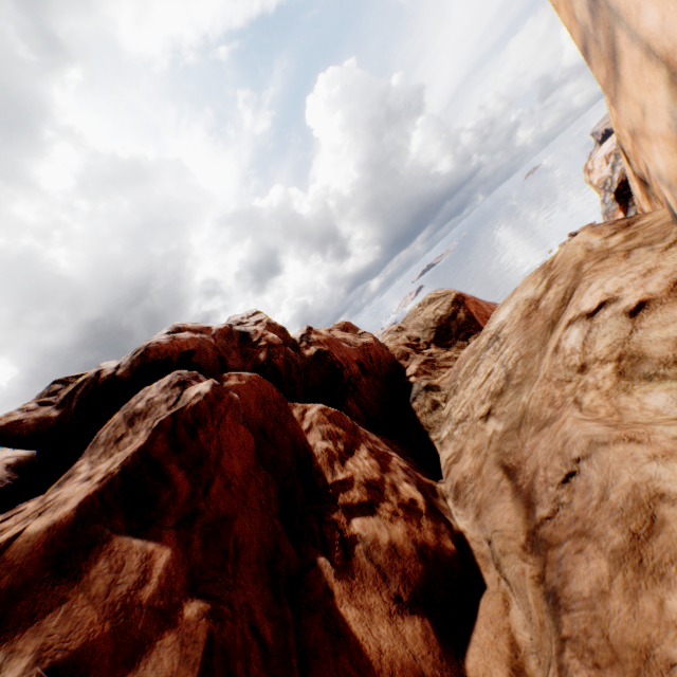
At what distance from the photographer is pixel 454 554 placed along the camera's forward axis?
770 centimetres

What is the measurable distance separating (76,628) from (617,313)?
10.6 m

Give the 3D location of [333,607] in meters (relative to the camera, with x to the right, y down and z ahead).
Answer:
(-0.09, 5.06, 6.36)

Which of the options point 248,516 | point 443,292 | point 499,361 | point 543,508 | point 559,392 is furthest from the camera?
point 443,292

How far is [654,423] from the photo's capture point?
17.1 feet

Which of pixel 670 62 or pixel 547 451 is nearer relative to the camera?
pixel 670 62

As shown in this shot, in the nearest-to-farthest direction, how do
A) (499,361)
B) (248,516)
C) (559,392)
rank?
1. (248,516)
2. (559,392)
3. (499,361)

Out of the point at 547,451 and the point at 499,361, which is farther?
the point at 499,361

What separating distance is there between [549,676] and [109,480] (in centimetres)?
752

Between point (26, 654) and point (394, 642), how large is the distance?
206 inches

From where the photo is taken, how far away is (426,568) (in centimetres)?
732

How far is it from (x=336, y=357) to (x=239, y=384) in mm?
7110

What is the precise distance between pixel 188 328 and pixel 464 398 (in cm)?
1113

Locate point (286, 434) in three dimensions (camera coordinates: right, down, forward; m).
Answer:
(-1.75, 3.19, 11.28)

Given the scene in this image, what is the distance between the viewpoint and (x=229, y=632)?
16.0ft

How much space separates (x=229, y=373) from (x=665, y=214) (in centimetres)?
1323

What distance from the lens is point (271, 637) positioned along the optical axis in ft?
18.1

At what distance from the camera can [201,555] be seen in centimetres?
572

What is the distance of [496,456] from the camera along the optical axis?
370 inches

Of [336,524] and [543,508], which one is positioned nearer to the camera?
[543,508]

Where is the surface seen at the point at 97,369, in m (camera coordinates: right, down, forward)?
(-7.75, 1.01, 10.91)

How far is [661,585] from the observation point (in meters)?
3.88

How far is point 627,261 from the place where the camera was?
26.1 ft
